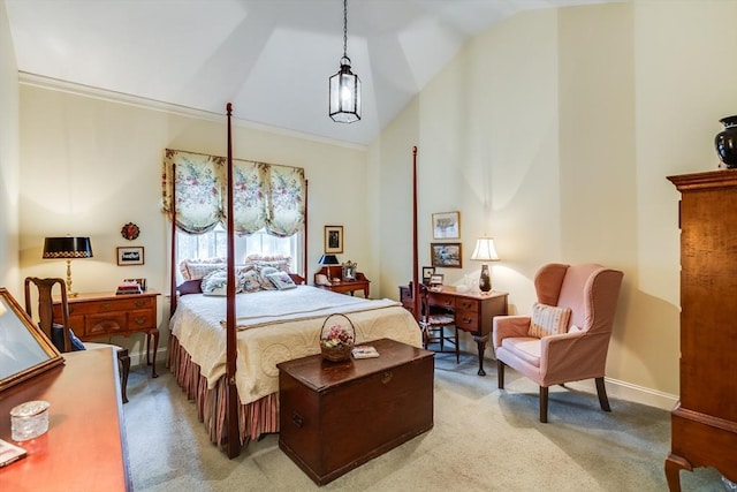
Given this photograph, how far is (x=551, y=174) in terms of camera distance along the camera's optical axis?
3.61 m

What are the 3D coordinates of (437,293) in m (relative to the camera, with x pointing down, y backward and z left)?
(0.54, -4.20, -0.78)

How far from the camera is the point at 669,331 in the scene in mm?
2887

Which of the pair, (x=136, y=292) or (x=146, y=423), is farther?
(x=136, y=292)

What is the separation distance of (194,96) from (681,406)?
16.0 feet

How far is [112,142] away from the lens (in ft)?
12.6

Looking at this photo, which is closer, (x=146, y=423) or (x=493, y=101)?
(x=146, y=423)

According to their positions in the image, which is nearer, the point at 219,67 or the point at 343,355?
the point at 343,355

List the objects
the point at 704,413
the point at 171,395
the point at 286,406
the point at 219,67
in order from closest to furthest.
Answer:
1. the point at 704,413
2. the point at 286,406
3. the point at 171,395
4. the point at 219,67

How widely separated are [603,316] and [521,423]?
105 cm

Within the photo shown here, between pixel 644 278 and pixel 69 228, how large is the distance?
5267mm

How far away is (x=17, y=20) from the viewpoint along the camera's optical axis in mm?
2941

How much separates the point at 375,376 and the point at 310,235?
3374mm

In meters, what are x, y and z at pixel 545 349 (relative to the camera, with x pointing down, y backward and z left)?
(0.77, -2.71, -1.31)

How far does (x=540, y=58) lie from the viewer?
145 inches

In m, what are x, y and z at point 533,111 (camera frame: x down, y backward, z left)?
(-1.38, -3.75, -1.69)

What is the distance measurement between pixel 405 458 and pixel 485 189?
2.98m

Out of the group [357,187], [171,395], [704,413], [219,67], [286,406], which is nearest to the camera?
[704,413]

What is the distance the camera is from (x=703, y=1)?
269 centimetres

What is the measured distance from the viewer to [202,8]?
3.20m

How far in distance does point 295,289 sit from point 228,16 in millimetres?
2852

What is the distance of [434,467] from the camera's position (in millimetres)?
2213

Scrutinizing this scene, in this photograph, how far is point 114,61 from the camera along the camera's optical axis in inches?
137
